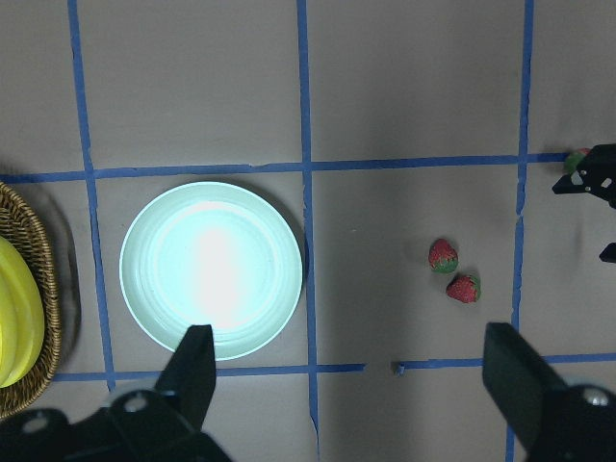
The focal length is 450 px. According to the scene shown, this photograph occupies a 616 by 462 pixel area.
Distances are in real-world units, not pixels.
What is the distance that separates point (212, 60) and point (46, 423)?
0.44 m

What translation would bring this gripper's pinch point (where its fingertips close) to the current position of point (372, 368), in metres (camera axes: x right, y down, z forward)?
(0.056, 0.125, 0.370)

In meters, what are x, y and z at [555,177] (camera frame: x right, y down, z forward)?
(0.266, -0.057, 0.498)

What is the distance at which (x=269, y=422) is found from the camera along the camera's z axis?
537 mm

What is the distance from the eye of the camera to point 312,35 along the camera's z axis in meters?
0.47

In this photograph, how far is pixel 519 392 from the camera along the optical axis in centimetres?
11.9

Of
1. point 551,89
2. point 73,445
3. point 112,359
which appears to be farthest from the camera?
point 112,359

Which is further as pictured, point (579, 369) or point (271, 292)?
point (579, 369)

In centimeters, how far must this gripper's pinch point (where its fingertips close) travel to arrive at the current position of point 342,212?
34.6

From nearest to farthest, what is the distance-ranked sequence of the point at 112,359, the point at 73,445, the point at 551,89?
1. the point at 73,445
2. the point at 551,89
3. the point at 112,359

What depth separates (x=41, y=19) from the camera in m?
0.46

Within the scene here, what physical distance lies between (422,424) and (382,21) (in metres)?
0.46

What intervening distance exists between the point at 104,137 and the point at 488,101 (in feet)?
1.36

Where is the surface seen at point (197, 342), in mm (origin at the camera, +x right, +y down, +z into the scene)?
(-34, 33, 131)

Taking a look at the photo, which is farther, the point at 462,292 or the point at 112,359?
the point at 112,359

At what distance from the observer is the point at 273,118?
483mm

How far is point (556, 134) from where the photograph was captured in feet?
1.61

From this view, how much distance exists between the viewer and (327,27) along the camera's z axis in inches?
18.48

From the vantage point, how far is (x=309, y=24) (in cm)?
46.8

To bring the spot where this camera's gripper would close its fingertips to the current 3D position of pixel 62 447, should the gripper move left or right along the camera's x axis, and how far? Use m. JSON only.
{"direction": "left", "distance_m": 0.064}

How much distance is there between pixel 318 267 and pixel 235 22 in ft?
0.90

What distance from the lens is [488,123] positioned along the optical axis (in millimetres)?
488

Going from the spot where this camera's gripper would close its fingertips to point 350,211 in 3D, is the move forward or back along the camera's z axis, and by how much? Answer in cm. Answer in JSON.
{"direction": "forward", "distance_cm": 34.1}

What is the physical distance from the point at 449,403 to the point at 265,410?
220mm

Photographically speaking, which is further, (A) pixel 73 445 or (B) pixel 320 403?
(B) pixel 320 403

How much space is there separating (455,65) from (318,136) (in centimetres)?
16.4

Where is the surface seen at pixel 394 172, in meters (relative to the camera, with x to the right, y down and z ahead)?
(0.086, -0.062, 0.494)
